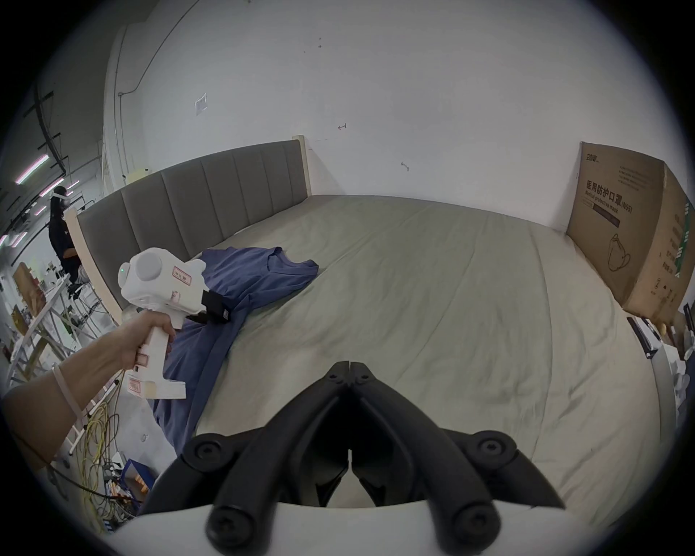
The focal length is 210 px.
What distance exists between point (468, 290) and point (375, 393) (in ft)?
1.252

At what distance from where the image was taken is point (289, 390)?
0.799 feet

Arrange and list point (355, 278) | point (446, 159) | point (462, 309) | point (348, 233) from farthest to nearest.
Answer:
point (446, 159) → point (348, 233) → point (355, 278) → point (462, 309)

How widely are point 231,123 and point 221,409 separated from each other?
179.4 cm

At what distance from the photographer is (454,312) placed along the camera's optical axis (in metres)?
0.332

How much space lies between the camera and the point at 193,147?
142.0 cm

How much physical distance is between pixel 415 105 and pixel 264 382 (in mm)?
1131

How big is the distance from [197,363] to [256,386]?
12.4 centimetres

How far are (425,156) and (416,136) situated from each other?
0.349ft

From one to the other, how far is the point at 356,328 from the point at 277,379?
0.477 ft

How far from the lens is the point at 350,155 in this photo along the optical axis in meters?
0.985

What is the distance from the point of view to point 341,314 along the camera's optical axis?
354mm

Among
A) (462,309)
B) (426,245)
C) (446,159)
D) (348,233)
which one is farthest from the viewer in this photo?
(446,159)

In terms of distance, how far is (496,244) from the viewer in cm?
52.7

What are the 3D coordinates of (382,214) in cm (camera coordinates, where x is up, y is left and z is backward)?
(25.1, -13.9, -77.2)

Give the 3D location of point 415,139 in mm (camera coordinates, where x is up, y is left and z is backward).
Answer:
(660, -321, -799)

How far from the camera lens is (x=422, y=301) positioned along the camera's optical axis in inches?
14.27

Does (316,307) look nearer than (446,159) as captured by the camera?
Yes

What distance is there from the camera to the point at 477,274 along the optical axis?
1.349 feet

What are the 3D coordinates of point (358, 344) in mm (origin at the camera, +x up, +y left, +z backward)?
(-100, -17, -299)

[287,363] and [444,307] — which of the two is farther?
[444,307]

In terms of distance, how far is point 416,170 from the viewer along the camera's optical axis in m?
0.888
